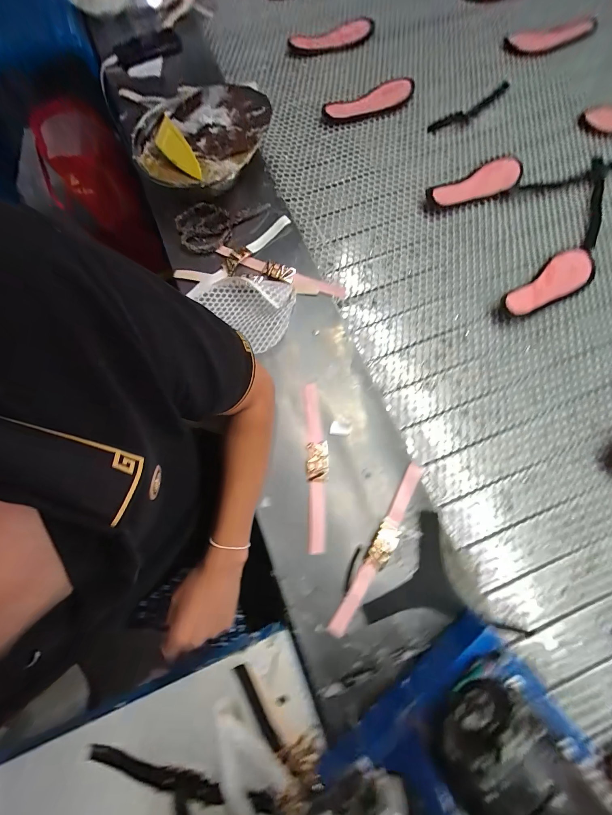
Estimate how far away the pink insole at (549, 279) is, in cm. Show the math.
Endpoints: (507, 313), (591, 257)
Physical size ≈ 18.7 cm
Size in pixels = √((591 - 507)² + (313 - 257)²) = 101 px
Focal length ≈ 290 px
Depth = focal length · physical size / size in pixels = 290 · 18.7 / 101 = 53.7 cm
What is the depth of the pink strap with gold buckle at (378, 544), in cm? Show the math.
Endpoints: (421, 469), (336, 637)
Physical size ≈ 26.8 cm
Size in pixels = √((421 - 336)² + (637 - 469)²) = 188 px
Depth = focal length · physical size / size in pixels = 290 · 26.8 / 188 = 41.3 cm
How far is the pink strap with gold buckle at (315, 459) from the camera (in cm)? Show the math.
Endpoints: (316, 385), (319, 554)
Physical size ≈ 26.0 cm
Size in pixels = √((319 - 316)² + (554 - 385)²) = 169 px
Depth = focal length · physical size / size in pixels = 290 · 26.0 / 169 = 44.6 cm
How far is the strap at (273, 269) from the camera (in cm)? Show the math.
Endpoints: (216, 252), (343, 299)
Physical size ≈ 24.6 cm
Size in pixels = √((343 - 216)² + (299 - 252)²) = 135 px
Depth = focal length · physical size / size in pixels = 290 · 24.6 / 135 = 52.8 cm
